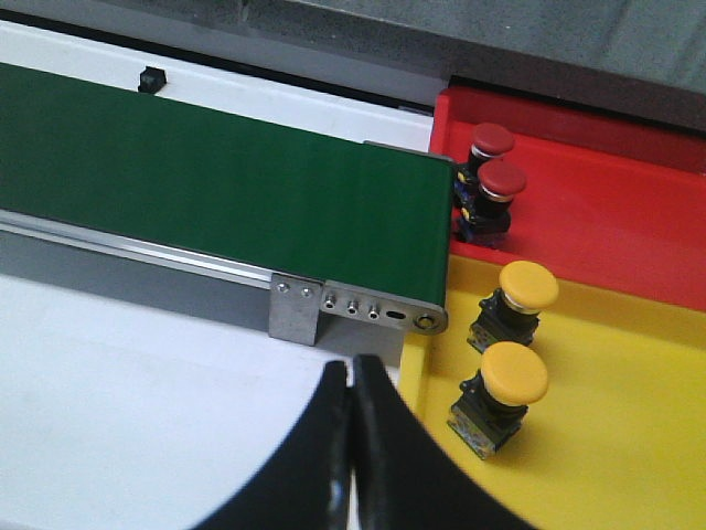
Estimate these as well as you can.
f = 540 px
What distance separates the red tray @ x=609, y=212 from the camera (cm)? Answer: 53 centimetres.
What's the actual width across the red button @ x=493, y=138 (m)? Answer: 0.03 metres.
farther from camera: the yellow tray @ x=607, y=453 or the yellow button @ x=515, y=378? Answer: The yellow tray.
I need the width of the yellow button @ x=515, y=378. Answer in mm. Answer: 37 millimetres.
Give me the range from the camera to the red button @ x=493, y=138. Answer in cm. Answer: 45 centimetres.
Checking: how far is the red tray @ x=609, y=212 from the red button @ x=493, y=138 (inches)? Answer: 6 inches.
